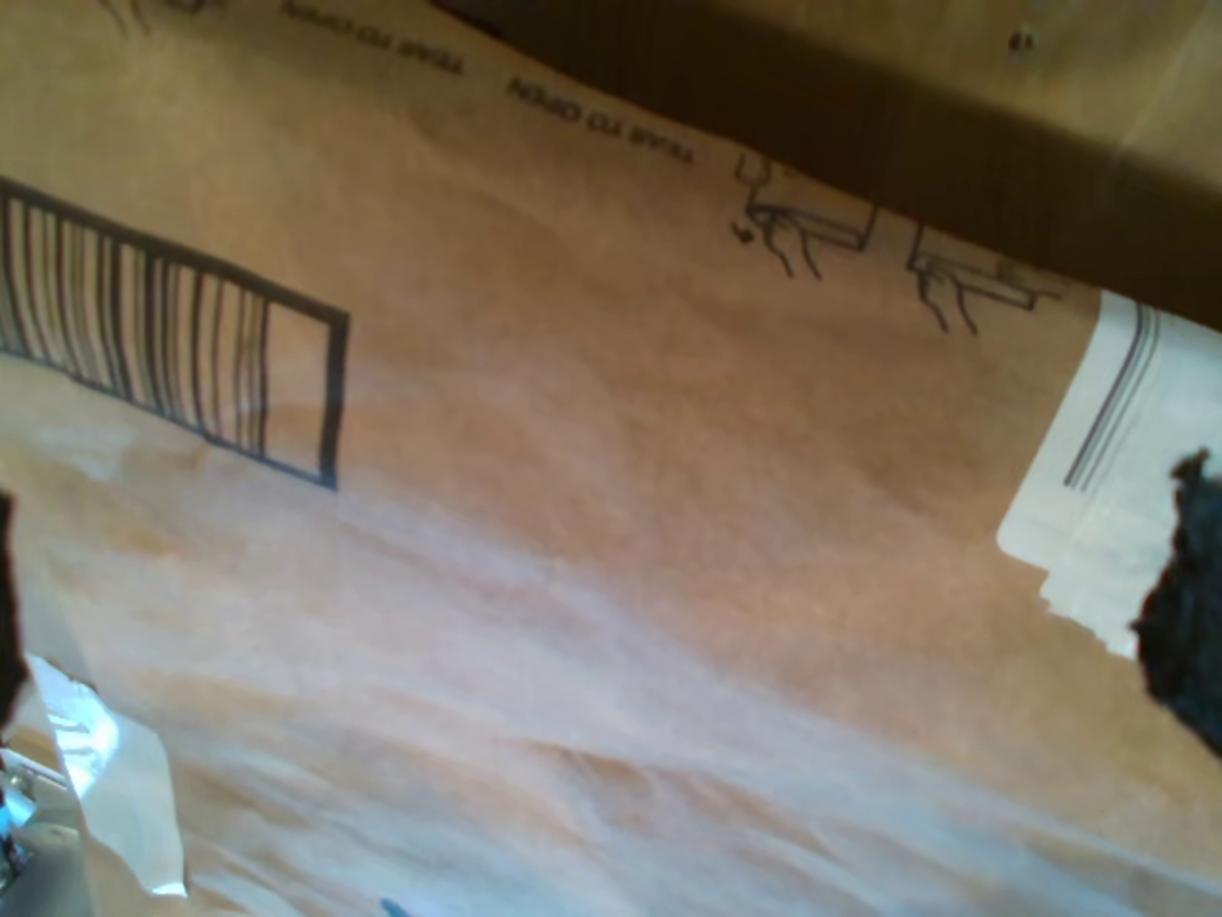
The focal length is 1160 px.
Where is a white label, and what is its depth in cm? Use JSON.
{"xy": [1110, 495], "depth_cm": 15.5}
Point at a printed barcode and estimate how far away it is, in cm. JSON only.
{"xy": [184, 344], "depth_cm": 18.4}
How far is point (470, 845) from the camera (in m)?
0.323
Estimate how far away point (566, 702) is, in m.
0.230
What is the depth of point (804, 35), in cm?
22.6
